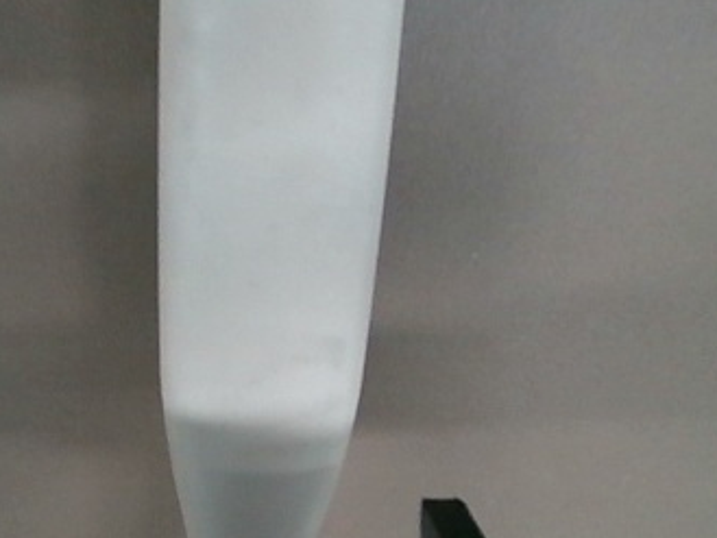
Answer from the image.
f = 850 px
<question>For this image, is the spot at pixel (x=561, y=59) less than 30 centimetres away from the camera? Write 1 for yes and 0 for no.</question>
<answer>1</answer>
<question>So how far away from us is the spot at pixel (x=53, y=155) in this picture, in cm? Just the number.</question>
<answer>18.2</answer>
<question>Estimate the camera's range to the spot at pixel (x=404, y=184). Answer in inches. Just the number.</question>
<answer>7.6</answer>
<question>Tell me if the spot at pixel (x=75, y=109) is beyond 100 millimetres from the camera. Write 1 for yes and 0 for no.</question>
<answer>1</answer>
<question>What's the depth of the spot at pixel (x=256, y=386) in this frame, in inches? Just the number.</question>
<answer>5.7</answer>
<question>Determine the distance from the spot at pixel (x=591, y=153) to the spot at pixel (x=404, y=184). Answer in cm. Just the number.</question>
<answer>4.2</answer>
